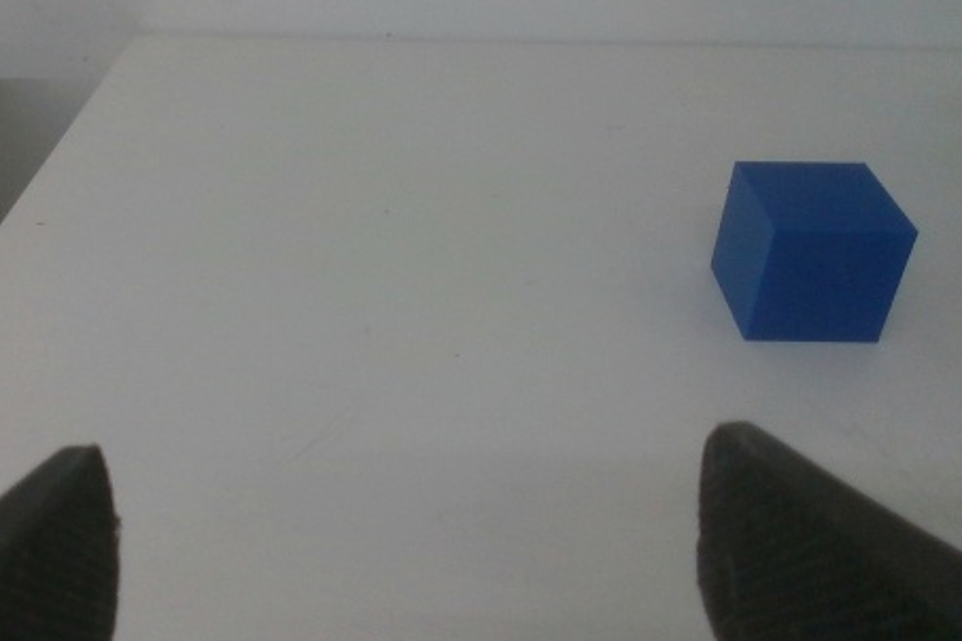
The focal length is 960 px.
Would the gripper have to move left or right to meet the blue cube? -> Right
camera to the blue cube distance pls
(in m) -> 0.333 m
